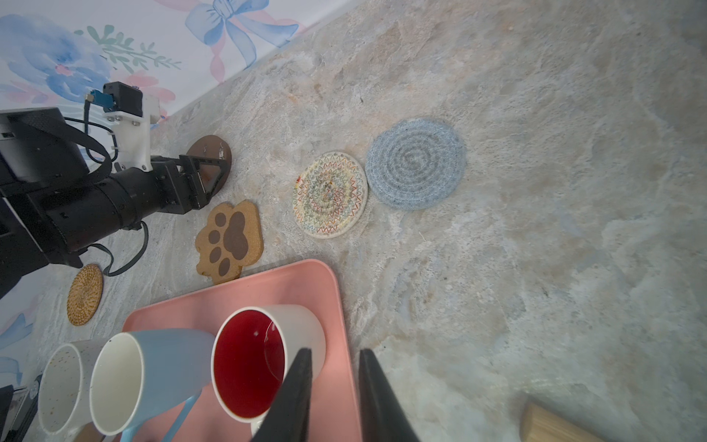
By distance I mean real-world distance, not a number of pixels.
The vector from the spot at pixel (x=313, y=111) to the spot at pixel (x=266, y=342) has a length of 300 millimetres.
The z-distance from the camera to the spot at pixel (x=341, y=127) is 345 millimetres.
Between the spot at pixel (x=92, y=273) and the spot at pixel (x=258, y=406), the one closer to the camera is the spot at pixel (x=258, y=406).
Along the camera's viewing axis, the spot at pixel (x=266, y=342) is 292 millimetres out.
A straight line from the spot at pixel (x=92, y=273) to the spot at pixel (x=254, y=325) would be 450 millimetres long.
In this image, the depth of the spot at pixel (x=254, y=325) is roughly 267 millimetres.
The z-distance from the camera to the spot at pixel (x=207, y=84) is 489 millimetres.
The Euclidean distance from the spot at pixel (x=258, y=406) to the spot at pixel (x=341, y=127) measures 312 millimetres.
